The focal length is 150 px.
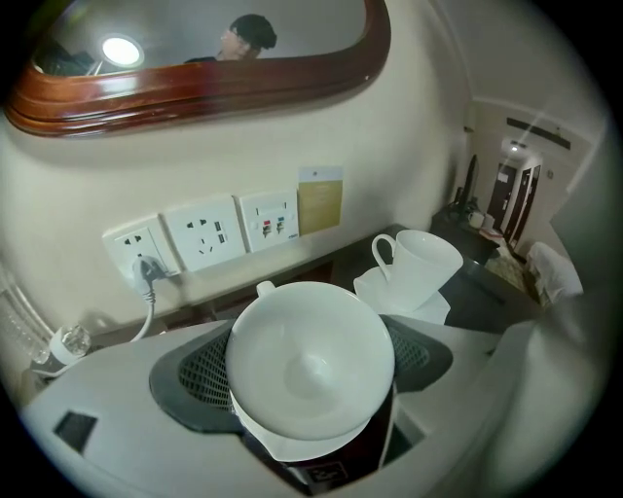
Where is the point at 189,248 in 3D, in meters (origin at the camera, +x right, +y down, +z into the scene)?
(-0.154, 0.002, 0.163)

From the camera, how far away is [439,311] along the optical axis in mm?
163

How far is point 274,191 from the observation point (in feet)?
0.667

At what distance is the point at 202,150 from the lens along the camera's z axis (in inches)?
5.17

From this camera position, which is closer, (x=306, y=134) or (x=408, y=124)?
(x=306, y=134)

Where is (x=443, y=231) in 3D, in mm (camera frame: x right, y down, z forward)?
(955, -111, 815)

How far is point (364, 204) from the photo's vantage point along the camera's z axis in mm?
336

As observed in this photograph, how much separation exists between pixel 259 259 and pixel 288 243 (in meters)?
0.057

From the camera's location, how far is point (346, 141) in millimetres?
232

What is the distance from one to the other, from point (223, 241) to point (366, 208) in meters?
0.321

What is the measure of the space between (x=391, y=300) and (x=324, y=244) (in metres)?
0.172

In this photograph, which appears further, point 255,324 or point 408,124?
point 408,124

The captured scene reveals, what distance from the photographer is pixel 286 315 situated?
3.96 inches

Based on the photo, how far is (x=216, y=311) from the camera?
18.6 centimetres

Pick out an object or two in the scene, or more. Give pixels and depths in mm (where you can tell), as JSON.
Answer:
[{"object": "sockets", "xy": [210, 231], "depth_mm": 172}, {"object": "cup", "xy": [310, 362]}]

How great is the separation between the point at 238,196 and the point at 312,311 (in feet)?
0.548

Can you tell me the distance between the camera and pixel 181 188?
13.5 centimetres
